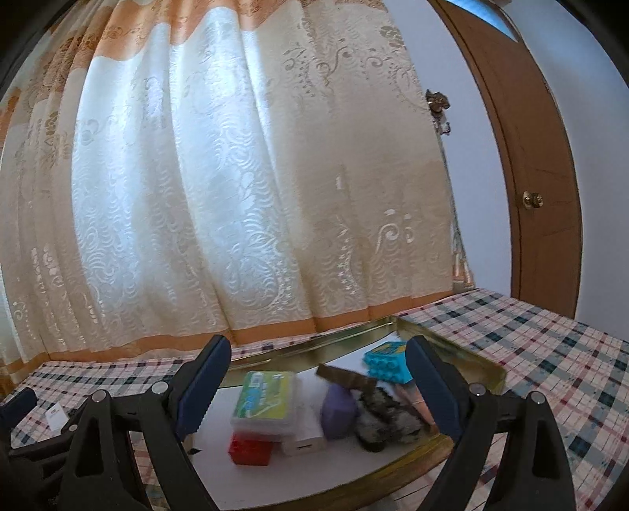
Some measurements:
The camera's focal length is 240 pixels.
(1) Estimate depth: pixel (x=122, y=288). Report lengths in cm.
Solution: I'd say 35.3 centimeters.
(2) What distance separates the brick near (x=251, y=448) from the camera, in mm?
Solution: I'd estimate 155 millimeters.
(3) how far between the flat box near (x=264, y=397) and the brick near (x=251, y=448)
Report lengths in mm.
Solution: My estimate is 49 millimeters.
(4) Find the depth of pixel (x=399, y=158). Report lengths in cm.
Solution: It's roughly 37.3 centimeters from the lens.
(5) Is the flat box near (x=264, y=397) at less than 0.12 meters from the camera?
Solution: No
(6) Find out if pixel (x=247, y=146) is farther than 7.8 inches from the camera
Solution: Yes
